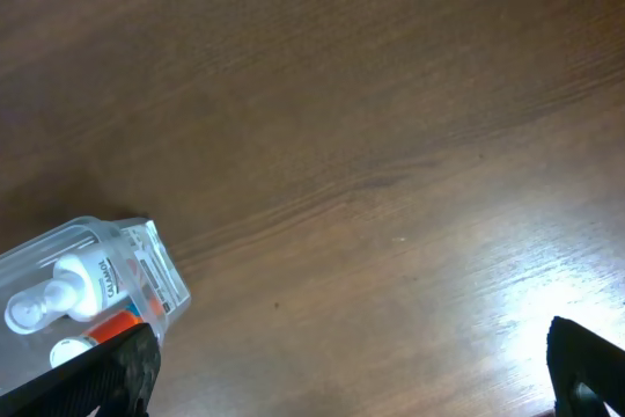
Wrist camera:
The lateral shift required before the jaws line up with the container at pixel (93, 268) is 8 inches to the left.
Relative to the gripper, the white bottle is on the left.
Along the gripper's pointing direction, the white bottle lies ahead of the fingertips by 7 inches.
